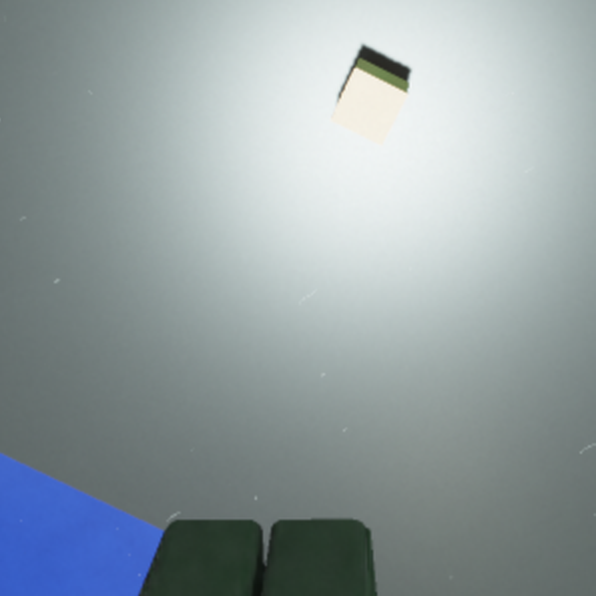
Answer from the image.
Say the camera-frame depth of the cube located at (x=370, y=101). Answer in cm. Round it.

35 cm

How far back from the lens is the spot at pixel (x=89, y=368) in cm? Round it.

47 cm

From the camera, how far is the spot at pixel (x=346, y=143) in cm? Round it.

39 cm

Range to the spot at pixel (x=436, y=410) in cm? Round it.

45 cm

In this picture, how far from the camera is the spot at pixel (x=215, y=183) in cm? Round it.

41 cm

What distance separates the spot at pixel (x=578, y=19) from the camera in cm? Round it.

34 cm

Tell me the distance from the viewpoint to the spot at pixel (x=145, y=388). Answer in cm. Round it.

47 cm

